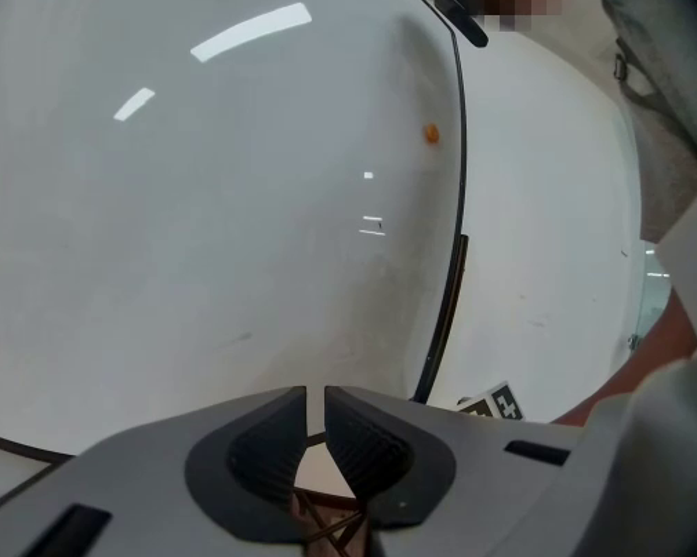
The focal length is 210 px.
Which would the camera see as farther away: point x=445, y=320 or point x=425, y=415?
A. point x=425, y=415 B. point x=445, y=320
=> B
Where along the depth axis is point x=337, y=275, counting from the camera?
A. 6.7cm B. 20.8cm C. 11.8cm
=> B
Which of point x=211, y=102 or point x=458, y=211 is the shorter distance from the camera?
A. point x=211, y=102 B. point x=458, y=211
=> A
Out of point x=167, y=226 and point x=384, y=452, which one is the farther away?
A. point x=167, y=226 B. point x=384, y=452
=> A
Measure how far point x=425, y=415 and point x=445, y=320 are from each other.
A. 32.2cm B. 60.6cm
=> A
